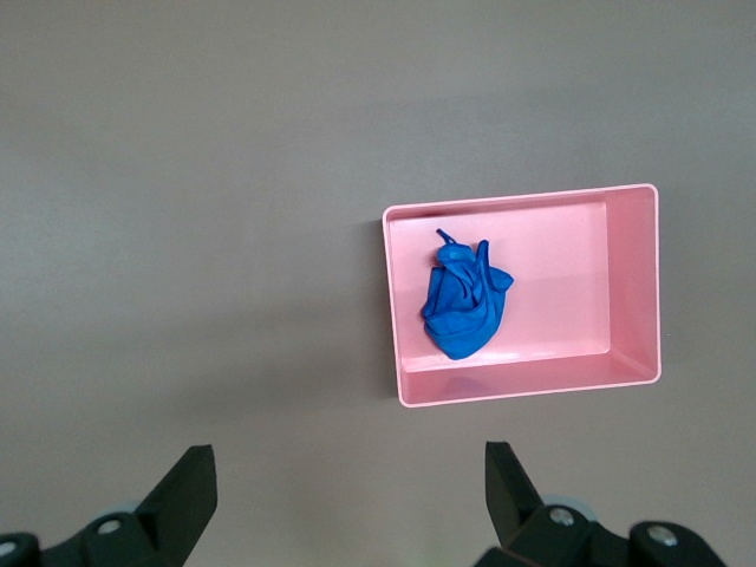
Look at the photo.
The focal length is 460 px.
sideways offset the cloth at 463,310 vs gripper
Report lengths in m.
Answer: 0.122 m right
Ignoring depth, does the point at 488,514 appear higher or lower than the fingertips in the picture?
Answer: lower
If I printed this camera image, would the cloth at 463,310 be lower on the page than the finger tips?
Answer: nope
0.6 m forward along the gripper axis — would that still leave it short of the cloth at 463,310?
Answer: nope
